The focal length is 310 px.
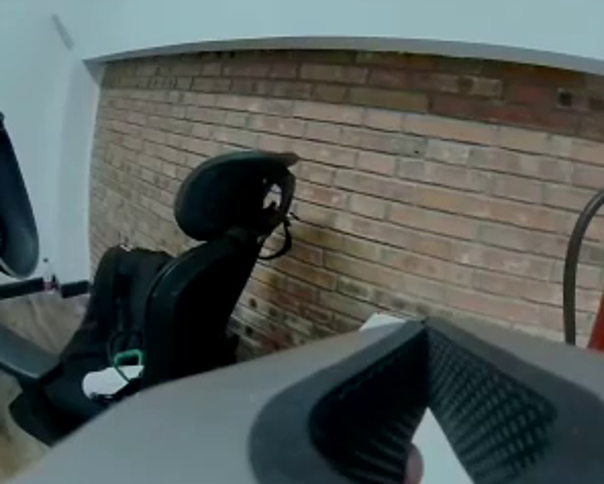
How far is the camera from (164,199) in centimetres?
136.2

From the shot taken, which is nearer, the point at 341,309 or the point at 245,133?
the point at 341,309

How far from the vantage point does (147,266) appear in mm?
1003

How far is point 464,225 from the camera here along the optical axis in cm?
66.8

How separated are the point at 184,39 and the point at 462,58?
92.7 centimetres

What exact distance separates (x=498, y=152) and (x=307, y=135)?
54.4cm

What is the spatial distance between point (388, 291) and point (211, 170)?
543 mm

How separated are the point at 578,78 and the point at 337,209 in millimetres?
715

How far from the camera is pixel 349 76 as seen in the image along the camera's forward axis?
0.776 metres

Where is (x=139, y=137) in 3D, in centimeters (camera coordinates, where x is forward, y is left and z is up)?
(145.3, 79.2, 44.6)

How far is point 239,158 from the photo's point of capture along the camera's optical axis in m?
0.509

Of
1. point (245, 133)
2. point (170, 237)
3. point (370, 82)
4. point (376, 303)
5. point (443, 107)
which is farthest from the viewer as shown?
point (170, 237)

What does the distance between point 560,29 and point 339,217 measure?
27.99 inches

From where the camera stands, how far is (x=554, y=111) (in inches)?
19.11

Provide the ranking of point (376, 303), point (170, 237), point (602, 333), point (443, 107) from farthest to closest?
point (170, 237)
point (376, 303)
point (443, 107)
point (602, 333)

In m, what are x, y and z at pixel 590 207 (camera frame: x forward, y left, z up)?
(0.231, -0.299, 0.022)

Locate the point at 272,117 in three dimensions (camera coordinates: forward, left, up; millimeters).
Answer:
(956, 109, 382)

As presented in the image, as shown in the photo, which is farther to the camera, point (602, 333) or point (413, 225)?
point (413, 225)

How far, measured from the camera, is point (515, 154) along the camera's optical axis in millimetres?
563

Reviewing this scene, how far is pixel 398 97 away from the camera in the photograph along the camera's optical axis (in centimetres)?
70.4

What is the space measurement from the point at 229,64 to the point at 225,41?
0.600 ft

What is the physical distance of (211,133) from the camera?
3.726ft

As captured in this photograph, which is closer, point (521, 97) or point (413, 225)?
point (521, 97)
